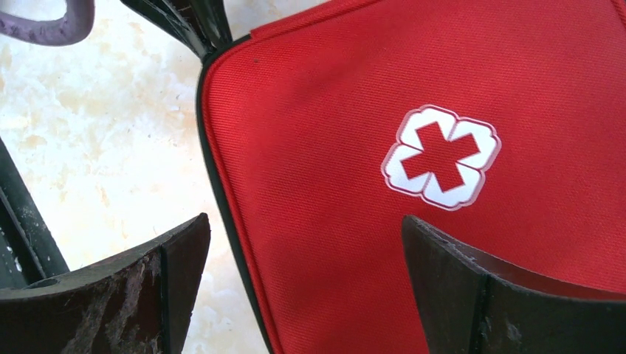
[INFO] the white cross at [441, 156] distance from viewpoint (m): 0.18
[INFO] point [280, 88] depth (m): 0.20
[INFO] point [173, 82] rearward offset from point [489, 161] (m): 0.13
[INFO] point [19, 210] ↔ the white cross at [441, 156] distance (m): 0.40
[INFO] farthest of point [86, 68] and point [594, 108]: point [86, 68]
